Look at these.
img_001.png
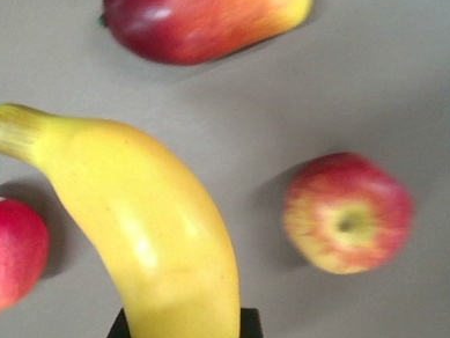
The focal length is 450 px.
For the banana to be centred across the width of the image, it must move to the right.
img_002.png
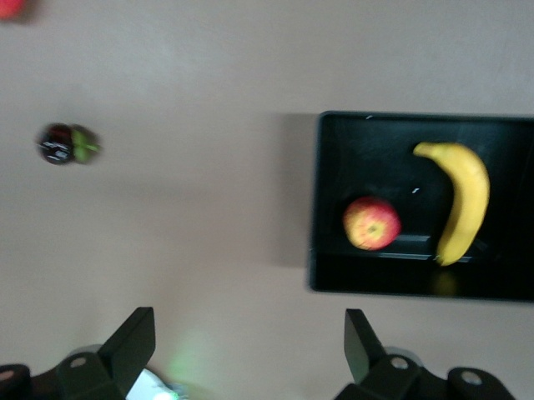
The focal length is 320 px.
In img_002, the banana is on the right.
